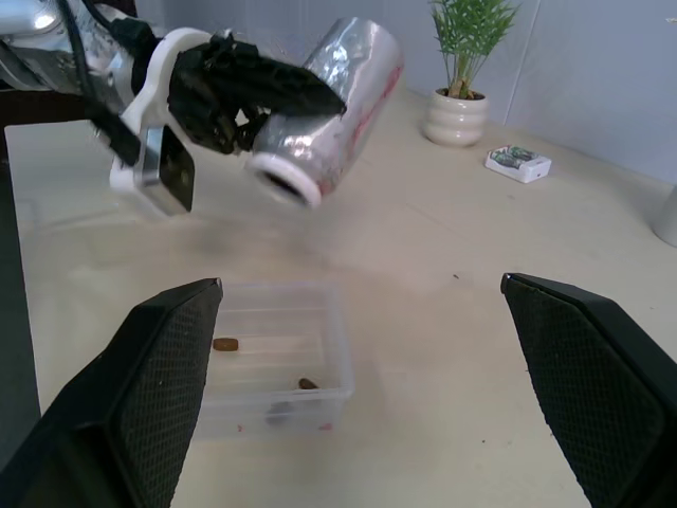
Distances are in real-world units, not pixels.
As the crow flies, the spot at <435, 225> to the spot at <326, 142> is 10.5 inches.
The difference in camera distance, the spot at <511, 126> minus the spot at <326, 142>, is 21.8 inches.
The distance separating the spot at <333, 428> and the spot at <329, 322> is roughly 3.6 inches.
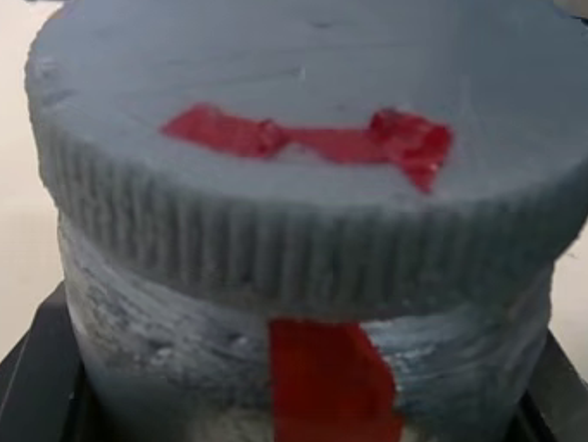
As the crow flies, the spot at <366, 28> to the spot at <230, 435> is 1.5 inches.
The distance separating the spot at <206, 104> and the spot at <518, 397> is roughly 1.5 inches.
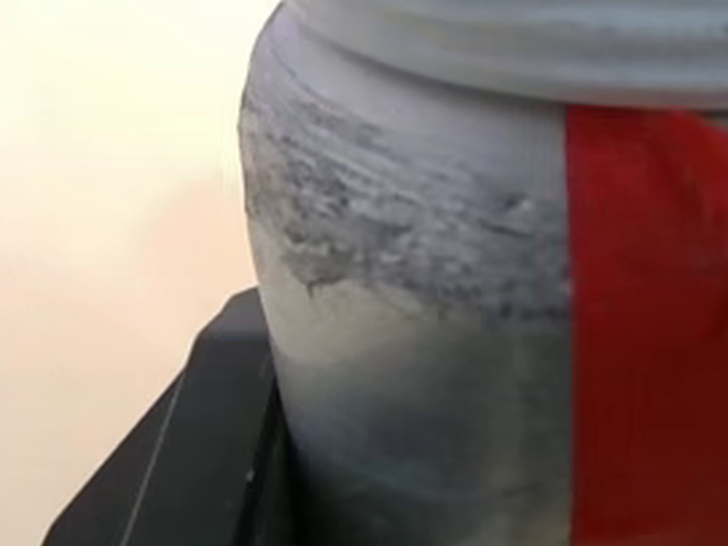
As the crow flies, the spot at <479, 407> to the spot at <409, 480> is 0.3 inches.
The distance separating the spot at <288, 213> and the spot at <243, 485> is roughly 0.6 inches.
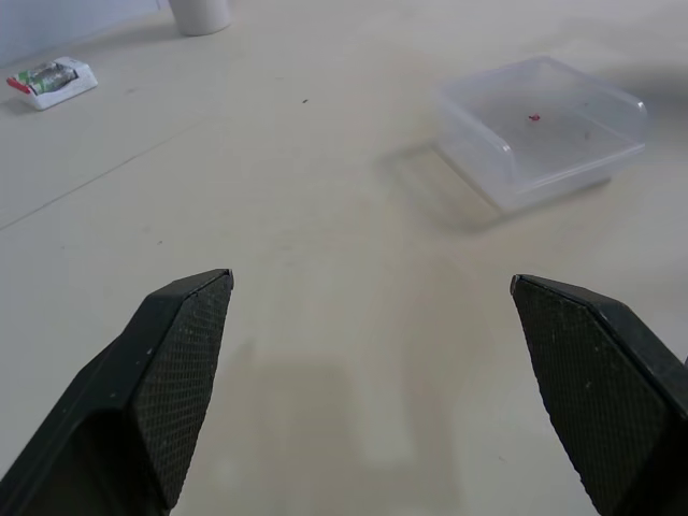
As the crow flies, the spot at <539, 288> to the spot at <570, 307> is 0.5 inches.
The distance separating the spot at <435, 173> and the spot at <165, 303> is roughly 9.8 inches.
